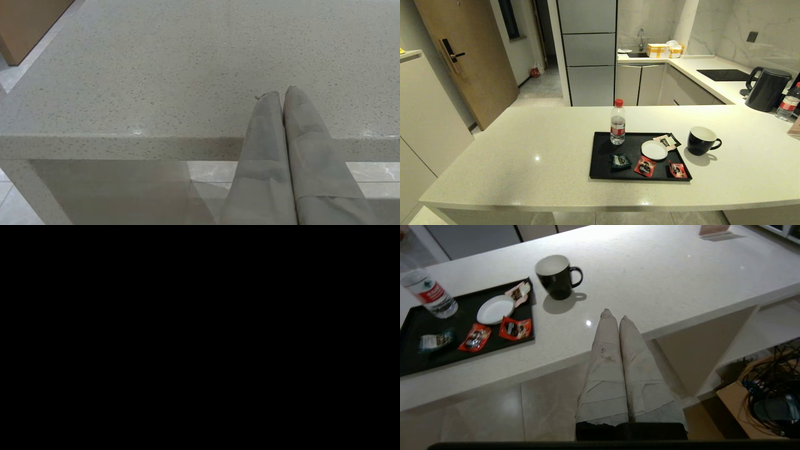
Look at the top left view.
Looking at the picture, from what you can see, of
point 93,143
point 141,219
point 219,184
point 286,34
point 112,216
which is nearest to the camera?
point 93,143

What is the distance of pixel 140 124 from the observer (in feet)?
1.321

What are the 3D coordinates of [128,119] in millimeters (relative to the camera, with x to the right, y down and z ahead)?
(-78, 9, 411)

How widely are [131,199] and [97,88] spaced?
1.217ft

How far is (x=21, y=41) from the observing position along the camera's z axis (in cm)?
230.5

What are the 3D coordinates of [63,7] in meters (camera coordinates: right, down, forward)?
(-1.016, -0.795, 2.876)

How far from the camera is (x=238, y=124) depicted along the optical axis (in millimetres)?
387

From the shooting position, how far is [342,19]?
0.553 meters

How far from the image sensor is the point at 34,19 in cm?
245.3

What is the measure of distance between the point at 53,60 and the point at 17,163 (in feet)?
0.490

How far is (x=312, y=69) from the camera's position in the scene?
0.456 metres

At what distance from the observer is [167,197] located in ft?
3.440

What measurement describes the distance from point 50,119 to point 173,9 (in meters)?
0.297

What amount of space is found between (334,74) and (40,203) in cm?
42.9

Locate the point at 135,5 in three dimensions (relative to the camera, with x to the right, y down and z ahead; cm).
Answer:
(-10.9, -18.4, 64.3)

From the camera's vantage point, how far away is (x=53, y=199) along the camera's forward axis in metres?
0.500

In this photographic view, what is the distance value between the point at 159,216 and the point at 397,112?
0.734 m

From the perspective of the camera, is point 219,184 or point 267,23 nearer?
point 267,23

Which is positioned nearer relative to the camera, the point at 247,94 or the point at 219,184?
the point at 247,94

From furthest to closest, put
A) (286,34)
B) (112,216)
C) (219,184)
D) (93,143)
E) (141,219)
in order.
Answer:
(219,184) > (141,219) > (112,216) > (286,34) > (93,143)

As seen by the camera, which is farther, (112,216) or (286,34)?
(112,216)

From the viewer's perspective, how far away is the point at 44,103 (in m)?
0.449

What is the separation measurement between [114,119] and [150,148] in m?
0.054
